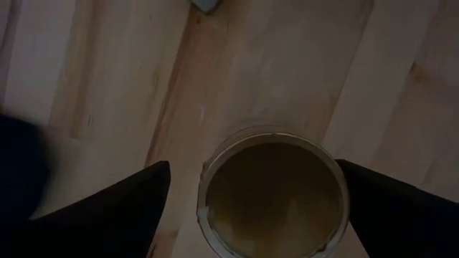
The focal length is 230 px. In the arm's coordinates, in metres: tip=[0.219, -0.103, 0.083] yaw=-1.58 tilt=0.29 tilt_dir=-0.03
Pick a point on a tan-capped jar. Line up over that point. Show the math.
Tan-capped jar: at (274, 193)
Where the gripper would land: (252, 171)
Offset right in the picture ≈ 0.007 m
Offset up in the picture ≈ -0.004 m
Picture right, in the arm's axes = (cos(yaw), sin(yaw)) = (cos(-1.58), sin(-1.58)) = (-0.009, -1.000)
Picture up, in the arm's axes = (-sin(yaw), cos(yaw)) = (1.000, -0.009)
Move = offset right × picture right + offset up × picture up = 0.007 × (-0.009, -1.000) + (-0.004) × (1.000, -0.009) = (-0.004, -0.007) m
Target = tip + move = (0.219, -0.103) + (-0.004, -0.007) = (0.215, -0.110) m
Distance to move = √((-0.004)² + (-0.007)²) = 0.008 m
Already lined up (within 0.02 m)? 0.008 < 0.02, so yes
